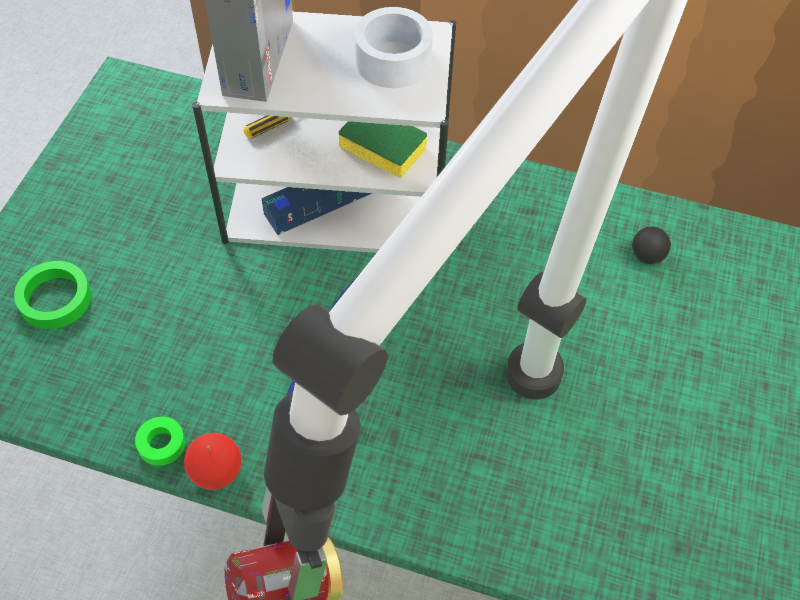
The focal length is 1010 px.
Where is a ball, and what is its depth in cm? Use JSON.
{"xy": [651, 245], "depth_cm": 149.0}
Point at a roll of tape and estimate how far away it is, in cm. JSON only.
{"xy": [45, 275], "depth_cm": 148.9}
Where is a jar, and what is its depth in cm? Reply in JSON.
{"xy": [274, 573], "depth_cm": 93.7}
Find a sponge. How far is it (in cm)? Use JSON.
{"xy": [384, 144], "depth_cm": 141.2}
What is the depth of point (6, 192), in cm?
272.7
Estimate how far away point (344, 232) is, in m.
1.544
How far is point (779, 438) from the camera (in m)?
1.375
